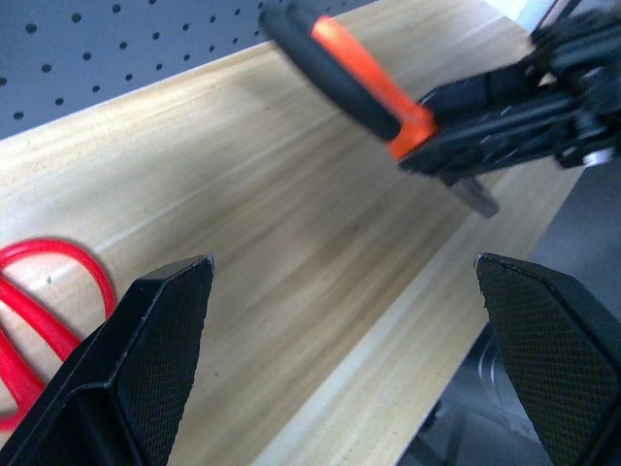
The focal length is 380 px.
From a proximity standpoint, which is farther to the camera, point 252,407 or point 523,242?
point 523,242

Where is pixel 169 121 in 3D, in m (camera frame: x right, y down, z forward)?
(-0.100, -0.082, 0.277)

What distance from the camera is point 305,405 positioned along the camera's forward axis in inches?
8.10

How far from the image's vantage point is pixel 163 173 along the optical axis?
25.4cm

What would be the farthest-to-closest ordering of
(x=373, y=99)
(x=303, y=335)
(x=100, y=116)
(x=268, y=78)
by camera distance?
1. (x=268, y=78)
2. (x=100, y=116)
3. (x=303, y=335)
4. (x=373, y=99)

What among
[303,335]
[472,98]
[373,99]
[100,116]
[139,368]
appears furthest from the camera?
[100,116]

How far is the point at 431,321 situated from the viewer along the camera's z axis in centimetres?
25.0

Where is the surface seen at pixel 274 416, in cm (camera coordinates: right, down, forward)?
(-1.8, 9.6, 19.9)

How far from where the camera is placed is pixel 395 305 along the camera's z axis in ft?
0.818

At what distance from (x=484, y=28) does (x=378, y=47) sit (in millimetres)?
191

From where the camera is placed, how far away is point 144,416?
0.212ft

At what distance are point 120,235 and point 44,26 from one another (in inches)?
4.81

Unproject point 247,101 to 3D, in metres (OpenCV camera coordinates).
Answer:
(-0.048, -0.107, 0.307)

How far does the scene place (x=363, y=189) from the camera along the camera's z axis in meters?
0.290

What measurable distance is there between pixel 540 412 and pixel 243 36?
0.335m

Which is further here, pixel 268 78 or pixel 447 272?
pixel 268 78

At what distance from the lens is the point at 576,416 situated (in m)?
0.065

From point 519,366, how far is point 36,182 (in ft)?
0.863

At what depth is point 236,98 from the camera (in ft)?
1.002

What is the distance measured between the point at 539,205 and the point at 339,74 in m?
0.265

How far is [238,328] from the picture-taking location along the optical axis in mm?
217

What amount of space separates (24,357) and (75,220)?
0.258 feet

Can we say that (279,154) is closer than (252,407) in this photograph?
No
